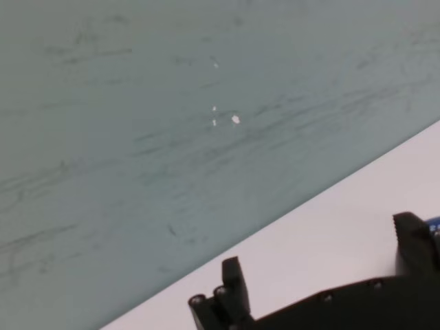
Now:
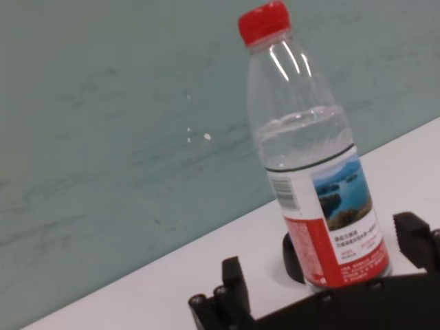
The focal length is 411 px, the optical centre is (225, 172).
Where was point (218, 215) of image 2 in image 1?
[245, 223]
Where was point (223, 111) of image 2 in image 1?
[254, 88]
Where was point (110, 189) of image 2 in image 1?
[113, 186]
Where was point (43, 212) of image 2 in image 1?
[14, 220]
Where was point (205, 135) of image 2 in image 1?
[234, 118]
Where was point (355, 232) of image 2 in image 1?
out of view
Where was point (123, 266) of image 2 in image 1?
[127, 297]
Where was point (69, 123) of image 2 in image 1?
[58, 86]
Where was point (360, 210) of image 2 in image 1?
out of view
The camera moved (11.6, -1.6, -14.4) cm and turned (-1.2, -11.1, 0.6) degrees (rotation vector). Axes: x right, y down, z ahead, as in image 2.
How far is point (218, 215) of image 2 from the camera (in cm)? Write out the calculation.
In image 1: (245, 223)
Lens distortion: small
Corrected for the turn = (245, 223) rotated by (1.2, 11.1, -0.6) degrees = (327, 215)
Disparity in x = 327 − 218 = 109 px
Pixels from centre = 327 − 225 = 102 px
Depth = (focal length × move right − pixels from centre × move ahead) ÷ disparity = (411 × 11.6 − 102 × (-14.4)) ÷ 109 = (4767.6 − (-1468.8)) ÷ 109 = 6236.4 ÷ 109 = 57.2 cm
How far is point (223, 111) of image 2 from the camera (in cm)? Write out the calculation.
In image 1: (254, 88)
Lens distortion: small
Corrected for the turn = (254, 88) rotated by (1.2, 11.1, -0.6) degrees = (336, 75)
Disparity in x = 336 − 223 = 113 px
Pixels from centre = 336 − 225 = 111 px
Depth = (focal length × move right − pixels from centre × move ahead) ÷ disparity = (411 × 11.6 − 111 × (-14.4)) ÷ 113 = (4767.6 − (-1598.4)) ÷ 113 = 6366 ÷ 113 = 56.3 cm
